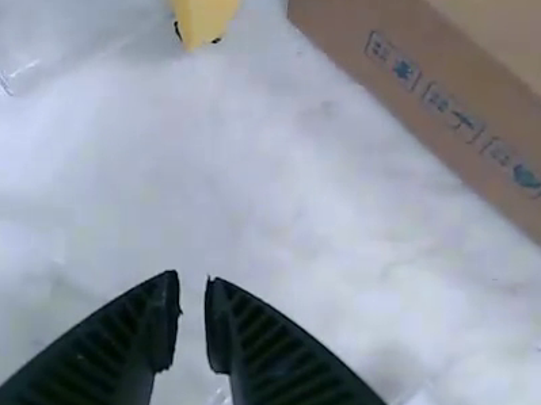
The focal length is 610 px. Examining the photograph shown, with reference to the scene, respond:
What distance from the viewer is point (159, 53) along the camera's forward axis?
0.20 meters

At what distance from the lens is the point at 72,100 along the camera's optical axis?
0.19 metres

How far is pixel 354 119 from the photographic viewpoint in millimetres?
195

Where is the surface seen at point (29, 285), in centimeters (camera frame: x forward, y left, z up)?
(17.7, 7.2, -2.5)

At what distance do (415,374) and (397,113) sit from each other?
0.08m

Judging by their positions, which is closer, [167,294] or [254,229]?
[167,294]

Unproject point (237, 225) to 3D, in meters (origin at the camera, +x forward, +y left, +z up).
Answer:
(0.181, 0.010, -0.007)

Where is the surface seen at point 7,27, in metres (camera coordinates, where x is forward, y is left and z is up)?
(0.198, 0.088, 0.058)

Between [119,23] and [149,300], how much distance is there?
115 millimetres

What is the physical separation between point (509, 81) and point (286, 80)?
0.243ft

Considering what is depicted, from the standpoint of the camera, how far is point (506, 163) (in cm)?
16.6

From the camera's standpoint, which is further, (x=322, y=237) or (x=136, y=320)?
(x=322, y=237)

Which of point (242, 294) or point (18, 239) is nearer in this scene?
point (242, 294)

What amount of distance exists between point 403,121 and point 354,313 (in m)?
0.06

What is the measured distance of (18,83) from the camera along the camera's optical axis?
0.20 m

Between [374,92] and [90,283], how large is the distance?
10.4 centimetres

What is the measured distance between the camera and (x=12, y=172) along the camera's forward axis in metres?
0.19

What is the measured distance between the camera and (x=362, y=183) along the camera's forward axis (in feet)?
0.62

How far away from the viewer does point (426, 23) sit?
15.2 centimetres

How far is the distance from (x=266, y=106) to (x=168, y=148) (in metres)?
0.03

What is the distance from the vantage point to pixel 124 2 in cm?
20.5
